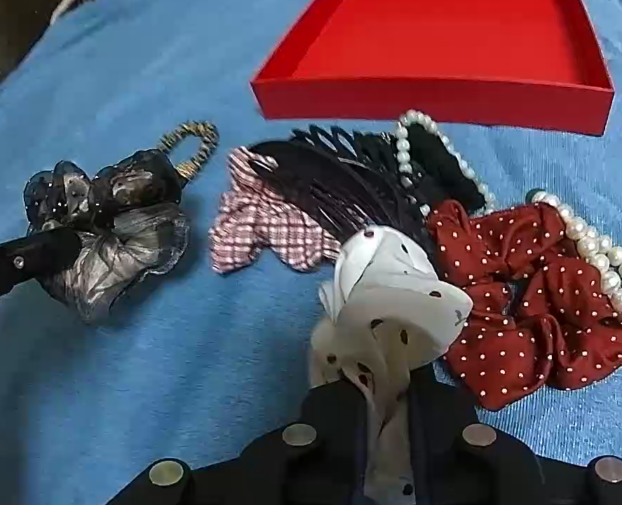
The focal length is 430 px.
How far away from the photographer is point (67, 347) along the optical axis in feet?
0.745

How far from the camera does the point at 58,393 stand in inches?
8.25

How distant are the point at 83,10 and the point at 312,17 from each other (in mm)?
600

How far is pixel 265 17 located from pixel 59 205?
34.3cm

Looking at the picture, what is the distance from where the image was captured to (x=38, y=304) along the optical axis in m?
0.256

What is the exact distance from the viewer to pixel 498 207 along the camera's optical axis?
0.207m

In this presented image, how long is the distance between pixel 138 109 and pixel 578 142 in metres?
0.365

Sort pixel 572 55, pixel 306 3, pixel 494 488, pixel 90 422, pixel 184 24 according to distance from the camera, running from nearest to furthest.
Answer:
pixel 494 488
pixel 90 422
pixel 572 55
pixel 306 3
pixel 184 24

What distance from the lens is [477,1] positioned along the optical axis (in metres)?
0.339

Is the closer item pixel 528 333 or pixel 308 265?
pixel 528 333

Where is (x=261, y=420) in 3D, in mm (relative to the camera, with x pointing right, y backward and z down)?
(-22, -172, 71)

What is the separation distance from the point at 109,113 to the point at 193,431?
1.091ft

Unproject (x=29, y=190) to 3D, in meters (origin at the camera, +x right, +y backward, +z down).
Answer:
(-0.155, -0.196, -0.031)

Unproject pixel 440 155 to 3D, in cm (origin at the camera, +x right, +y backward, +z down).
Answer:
(5.7, -18.2, -4.3)

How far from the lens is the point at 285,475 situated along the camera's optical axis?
66mm

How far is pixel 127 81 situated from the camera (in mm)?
416

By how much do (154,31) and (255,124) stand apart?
319mm

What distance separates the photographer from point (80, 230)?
0.624 ft

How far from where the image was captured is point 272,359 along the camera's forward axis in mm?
189

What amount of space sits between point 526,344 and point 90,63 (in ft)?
1.941

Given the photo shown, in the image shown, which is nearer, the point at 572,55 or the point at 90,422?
the point at 90,422

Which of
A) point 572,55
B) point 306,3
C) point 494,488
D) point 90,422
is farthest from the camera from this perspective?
point 306,3

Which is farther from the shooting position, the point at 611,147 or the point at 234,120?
the point at 234,120
